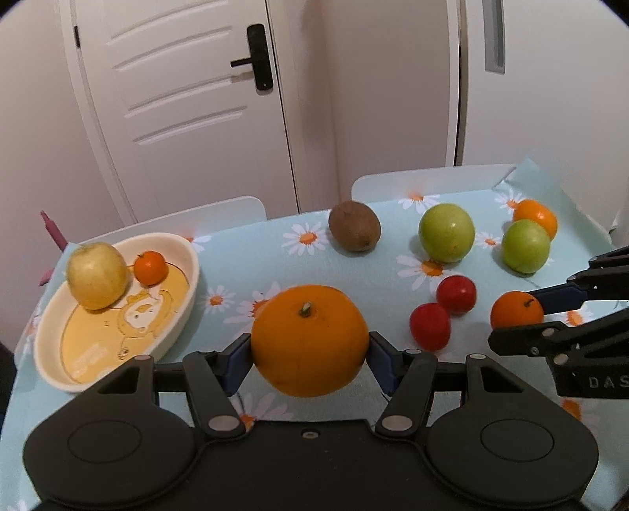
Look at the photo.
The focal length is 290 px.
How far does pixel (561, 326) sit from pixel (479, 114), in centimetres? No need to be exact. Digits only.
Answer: 40
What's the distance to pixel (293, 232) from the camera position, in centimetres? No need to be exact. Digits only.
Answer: 32
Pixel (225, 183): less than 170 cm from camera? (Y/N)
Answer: Y
